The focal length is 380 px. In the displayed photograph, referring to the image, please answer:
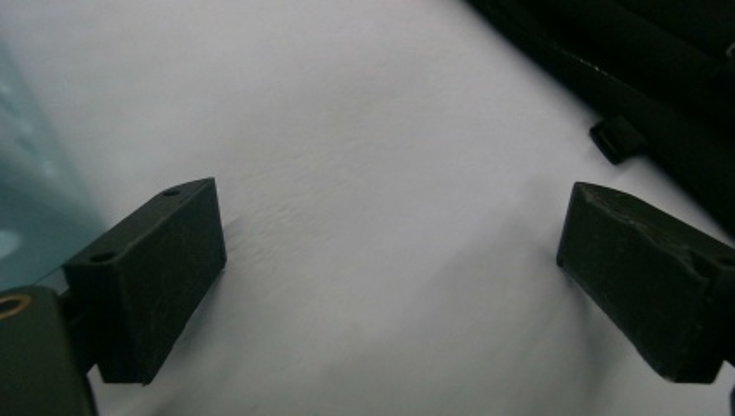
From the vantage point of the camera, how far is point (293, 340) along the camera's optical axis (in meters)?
0.09

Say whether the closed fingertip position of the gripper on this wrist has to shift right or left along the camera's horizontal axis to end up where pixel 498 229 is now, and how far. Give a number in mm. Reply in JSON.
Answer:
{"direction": "right", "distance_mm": 26}

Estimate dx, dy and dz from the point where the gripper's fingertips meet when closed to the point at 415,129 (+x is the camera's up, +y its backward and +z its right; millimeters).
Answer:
(31, -5, 5)

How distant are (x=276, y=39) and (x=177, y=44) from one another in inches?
1.33

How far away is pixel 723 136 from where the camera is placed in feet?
0.38

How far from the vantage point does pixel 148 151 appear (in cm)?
11.0

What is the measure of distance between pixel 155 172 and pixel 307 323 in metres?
0.06

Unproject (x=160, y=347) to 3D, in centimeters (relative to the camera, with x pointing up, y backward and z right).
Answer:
(-2.5, -6.6, -3.6)

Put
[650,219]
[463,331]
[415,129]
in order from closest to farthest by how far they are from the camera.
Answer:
1. [650,219]
2. [463,331]
3. [415,129]

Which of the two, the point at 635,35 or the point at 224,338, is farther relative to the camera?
the point at 635,35

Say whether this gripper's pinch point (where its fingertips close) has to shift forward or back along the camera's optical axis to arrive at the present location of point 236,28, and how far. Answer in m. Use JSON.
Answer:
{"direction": "forward", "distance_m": 0.019}

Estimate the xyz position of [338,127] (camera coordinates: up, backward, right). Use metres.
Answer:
(0.025, -0.116, -0.008)

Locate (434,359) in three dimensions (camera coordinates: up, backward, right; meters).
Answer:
(-0.036, -0.089, 0.016)

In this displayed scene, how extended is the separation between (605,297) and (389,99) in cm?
8.1

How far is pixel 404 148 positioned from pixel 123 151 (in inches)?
3.29

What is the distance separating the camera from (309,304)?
0.308ft

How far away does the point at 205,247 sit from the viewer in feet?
0.26

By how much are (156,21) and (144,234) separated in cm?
10.6

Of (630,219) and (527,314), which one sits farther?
(527,314)

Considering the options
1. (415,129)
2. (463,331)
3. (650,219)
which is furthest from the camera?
(415,129)

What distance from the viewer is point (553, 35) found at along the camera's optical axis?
0.13 metres

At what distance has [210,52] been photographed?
0.13 metres

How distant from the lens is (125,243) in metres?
0.06

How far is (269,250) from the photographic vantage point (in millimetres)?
99

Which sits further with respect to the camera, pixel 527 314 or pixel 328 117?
pixel 328 117

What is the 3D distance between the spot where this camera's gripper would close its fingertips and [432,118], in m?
0.04
